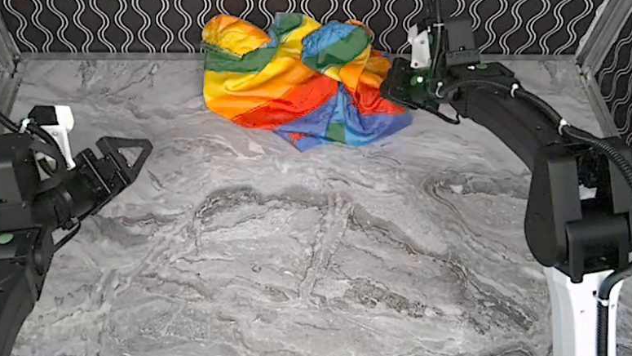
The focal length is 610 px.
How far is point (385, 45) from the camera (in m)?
1.25
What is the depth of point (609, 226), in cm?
60.7
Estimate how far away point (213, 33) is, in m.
1.16
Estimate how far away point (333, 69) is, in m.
1.10
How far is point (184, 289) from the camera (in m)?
0.92
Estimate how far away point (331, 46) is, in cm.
112.8
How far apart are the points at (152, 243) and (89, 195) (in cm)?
26.8
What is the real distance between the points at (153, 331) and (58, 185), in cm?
29.9
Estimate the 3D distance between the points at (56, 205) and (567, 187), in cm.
54.8
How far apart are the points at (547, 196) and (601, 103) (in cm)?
72.0
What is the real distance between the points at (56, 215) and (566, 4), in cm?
99.8
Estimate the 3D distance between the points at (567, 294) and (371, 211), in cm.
40.7
